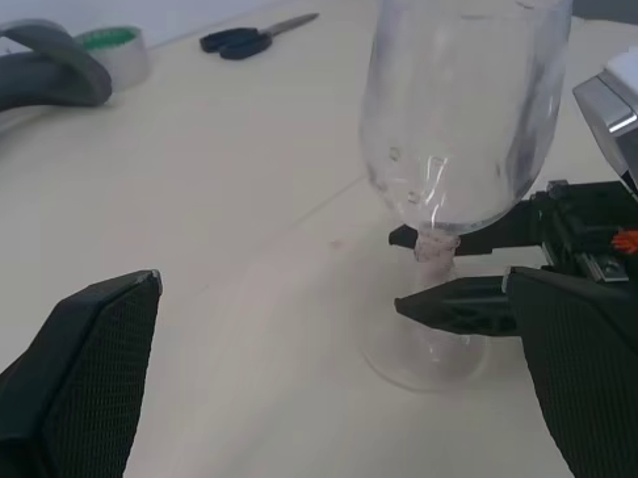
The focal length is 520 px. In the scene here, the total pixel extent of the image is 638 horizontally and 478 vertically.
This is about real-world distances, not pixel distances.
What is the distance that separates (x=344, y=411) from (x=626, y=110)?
0.548 feet

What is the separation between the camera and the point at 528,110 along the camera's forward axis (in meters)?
0.160

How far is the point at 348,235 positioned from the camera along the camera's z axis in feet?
1.109

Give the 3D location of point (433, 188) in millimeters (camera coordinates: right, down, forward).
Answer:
(39, -17, 179)

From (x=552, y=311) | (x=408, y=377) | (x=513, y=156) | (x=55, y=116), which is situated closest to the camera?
(x=552, y=311)

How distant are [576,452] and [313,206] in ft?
0.961

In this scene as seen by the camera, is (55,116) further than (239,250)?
Yes

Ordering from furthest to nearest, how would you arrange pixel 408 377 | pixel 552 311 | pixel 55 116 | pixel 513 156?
pixel 55 116, pixel 408 377, pixel 513 156, pixel 552 311

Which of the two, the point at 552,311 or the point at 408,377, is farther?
the point at 408,377

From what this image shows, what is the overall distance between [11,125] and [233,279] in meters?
0.330

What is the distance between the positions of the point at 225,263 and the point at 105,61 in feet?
1.045

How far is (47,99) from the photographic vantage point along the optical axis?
481 millimetres

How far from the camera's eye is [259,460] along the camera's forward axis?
0.225m

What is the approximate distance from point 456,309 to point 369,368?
7.0 centimetres

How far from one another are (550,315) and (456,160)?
3.61 inches

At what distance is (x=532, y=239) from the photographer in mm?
252

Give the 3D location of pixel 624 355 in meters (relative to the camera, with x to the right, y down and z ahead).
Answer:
(0.040, 0.015, 0.070)

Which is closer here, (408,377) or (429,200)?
(429,200)

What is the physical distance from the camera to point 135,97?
1.738 ft

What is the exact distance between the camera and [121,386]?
0.079 metres

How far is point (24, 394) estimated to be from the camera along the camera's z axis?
0.059 metres

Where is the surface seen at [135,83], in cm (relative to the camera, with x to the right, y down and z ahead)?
(-19.7, -16.8, 55.0)

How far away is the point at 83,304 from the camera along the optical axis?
0.074 meters
